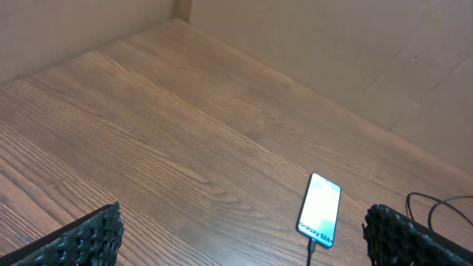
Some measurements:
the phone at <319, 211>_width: 7.9 centimetres
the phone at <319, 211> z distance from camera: 49.8 centimetres
